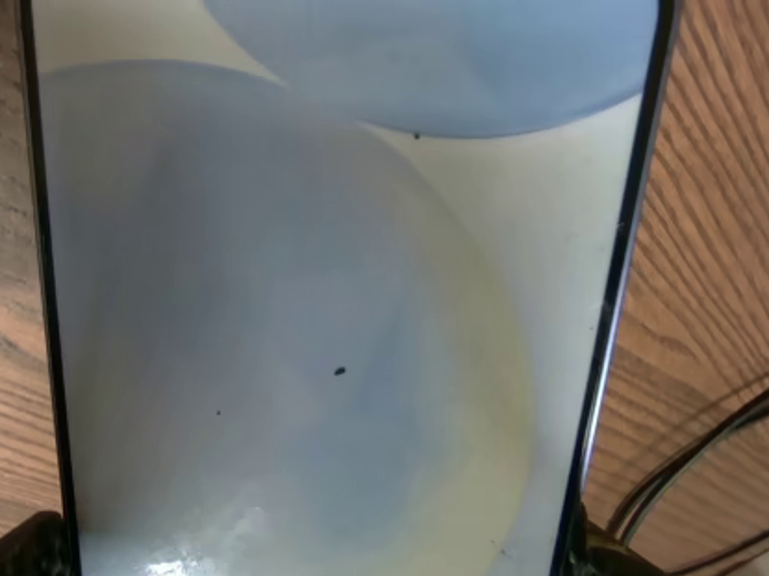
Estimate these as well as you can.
| Vertical end effector aim correction toward the phone @ (341,173) (wrist cam) | Up |
